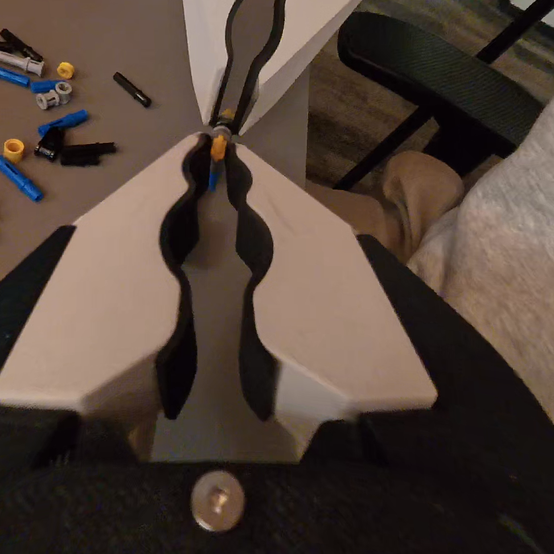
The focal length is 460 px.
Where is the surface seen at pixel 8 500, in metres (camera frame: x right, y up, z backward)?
(-0.030, -0.024, -0.053)

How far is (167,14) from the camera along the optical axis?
0.830 ft

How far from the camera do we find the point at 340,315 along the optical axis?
81 millimetres

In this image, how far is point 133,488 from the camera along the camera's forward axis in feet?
0.18

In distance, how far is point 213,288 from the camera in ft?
0.67

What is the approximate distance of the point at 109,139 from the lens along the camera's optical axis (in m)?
0.20

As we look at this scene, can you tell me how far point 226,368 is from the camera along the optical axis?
19.3cm

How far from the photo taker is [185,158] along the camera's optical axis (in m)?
0.12

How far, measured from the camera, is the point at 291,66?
14.4cm

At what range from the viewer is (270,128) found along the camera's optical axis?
0.26 m
